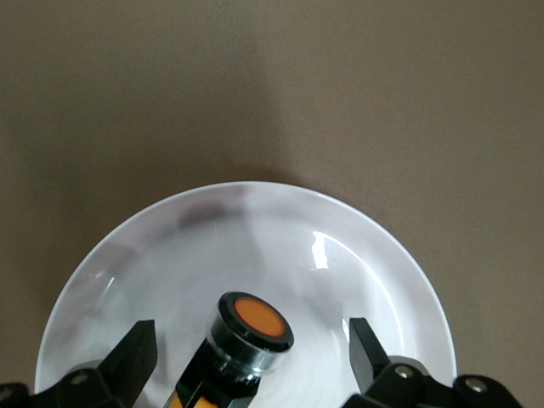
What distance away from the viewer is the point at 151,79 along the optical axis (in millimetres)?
155

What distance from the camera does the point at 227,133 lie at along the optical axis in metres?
0.158

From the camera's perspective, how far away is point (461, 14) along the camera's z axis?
0.162 m

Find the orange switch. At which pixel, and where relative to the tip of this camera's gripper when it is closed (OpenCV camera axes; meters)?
(247, 336), offset (0.001, -0.011, -0.042)

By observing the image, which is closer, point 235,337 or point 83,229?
point 235,337

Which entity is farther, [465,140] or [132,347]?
[465,140]

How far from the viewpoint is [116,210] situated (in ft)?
0.511

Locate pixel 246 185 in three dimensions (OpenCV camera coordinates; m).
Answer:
(-0.012, -0.009, 0.147)

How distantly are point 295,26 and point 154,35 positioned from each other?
67 millimetres

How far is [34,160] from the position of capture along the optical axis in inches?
6.03

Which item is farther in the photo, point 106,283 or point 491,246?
point 491,246

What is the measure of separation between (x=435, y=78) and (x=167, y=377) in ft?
0.639

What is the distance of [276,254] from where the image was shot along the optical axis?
152 mm

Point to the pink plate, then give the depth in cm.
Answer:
(357, 256), 15.6 cm

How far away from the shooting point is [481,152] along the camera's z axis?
165 millimetres

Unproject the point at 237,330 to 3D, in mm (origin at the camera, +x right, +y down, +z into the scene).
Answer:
(-14, 46, 122)

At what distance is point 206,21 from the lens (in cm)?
15.6

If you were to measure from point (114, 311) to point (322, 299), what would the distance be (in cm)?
9.6
